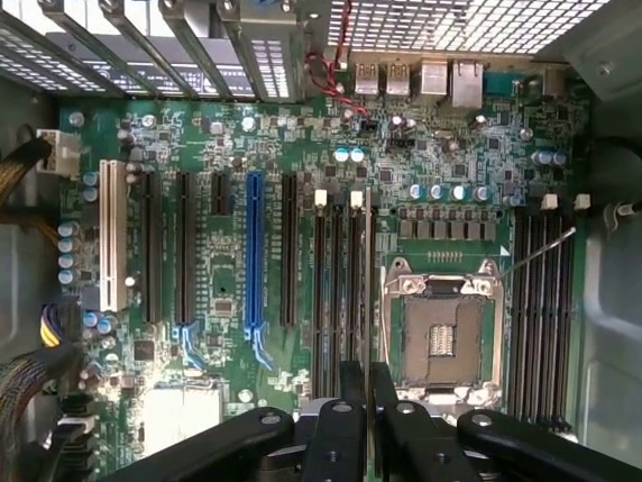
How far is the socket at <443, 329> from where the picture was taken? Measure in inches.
Around 10.7 inches
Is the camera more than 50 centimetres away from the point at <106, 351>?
No
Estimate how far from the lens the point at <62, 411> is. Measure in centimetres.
Around 26.4 centimetres
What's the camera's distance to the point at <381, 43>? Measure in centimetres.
Around 22.0 centimetres
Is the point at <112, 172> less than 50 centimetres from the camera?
Yes
